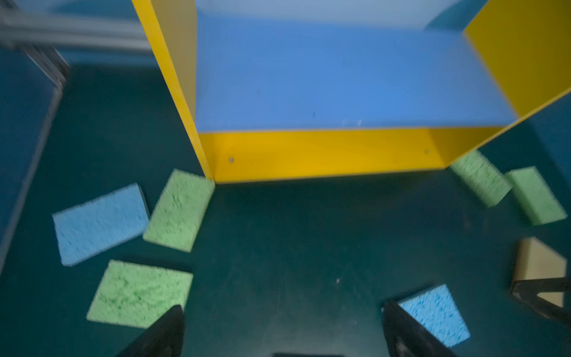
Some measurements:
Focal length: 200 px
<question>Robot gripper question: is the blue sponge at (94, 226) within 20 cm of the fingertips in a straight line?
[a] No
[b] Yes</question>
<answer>a</answer>
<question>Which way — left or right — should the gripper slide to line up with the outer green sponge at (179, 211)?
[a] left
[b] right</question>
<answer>a</answer>
